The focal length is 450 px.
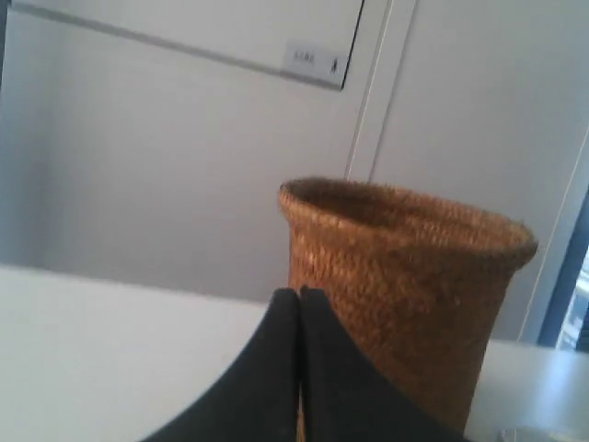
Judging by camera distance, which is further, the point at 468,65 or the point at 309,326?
the point at 468,65

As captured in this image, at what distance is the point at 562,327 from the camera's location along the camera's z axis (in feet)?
3.524

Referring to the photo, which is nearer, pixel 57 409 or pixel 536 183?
pixel 57 409

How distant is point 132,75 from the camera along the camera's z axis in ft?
3.079

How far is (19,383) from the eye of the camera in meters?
0.415

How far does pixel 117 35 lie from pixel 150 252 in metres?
0.461

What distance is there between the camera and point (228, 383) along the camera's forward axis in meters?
0.074

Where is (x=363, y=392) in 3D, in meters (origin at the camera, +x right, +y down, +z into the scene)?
(0.011, 0.030, 0.071)

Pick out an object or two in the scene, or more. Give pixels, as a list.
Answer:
- straw basket [405, 286]

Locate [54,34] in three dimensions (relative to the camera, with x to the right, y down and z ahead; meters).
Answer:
(-0.472, -0.329, 0.907)

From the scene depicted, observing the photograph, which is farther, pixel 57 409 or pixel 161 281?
pixel 161 281

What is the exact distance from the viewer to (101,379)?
1.457 ft

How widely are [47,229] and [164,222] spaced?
0.828 ft

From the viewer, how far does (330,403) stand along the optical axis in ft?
0.224

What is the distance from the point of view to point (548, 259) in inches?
42.52

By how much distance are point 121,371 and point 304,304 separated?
0.428m

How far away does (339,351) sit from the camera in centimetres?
8.5

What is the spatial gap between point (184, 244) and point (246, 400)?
0.981 metres
